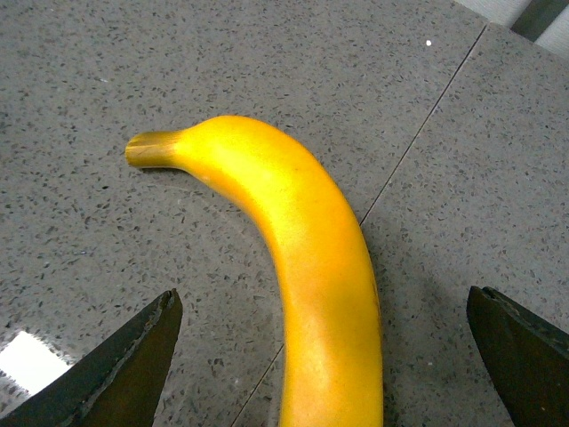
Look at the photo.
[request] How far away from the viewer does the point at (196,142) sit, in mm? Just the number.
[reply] 148
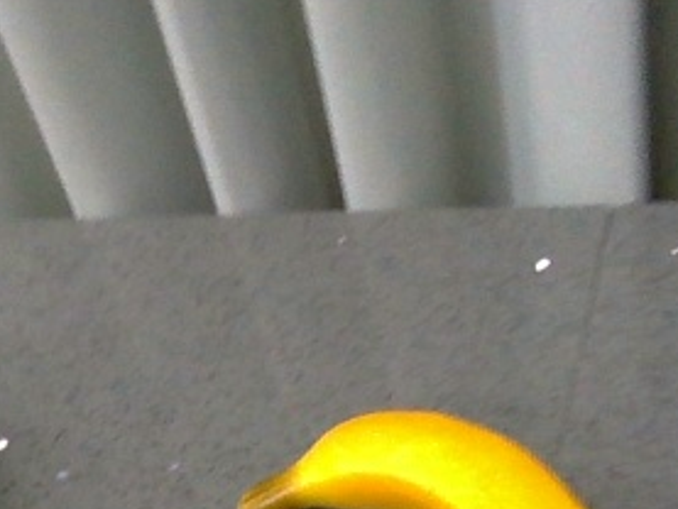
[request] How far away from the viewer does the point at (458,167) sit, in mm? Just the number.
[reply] 550
